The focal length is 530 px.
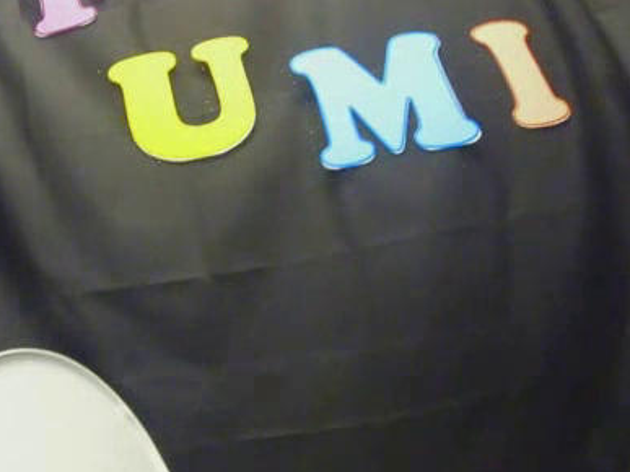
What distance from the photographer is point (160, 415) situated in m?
1.029

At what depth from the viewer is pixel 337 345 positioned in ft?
3.543

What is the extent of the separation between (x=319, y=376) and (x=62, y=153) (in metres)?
0.771

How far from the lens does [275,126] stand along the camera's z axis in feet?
3.649

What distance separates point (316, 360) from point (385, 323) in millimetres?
166

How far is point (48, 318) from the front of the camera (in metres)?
1.021

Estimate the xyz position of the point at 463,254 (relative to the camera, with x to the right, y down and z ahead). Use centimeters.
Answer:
(32.6, 3.7, 112.4)

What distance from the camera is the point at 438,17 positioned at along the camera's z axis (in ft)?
3.874

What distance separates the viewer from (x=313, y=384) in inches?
42.02

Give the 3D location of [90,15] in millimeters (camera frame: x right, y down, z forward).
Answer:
(-475, -623, 1105)

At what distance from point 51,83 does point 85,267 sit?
0.496m

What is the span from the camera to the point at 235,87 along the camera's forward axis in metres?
1.114

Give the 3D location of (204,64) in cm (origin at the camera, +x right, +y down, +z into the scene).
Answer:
(-21.3, -43.3, 111.1)

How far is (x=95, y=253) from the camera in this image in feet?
3.431

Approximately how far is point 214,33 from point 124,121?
1.039 ft

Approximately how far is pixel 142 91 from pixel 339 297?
25.47 inches

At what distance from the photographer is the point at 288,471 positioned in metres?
1.049

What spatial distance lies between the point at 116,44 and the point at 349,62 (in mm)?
528
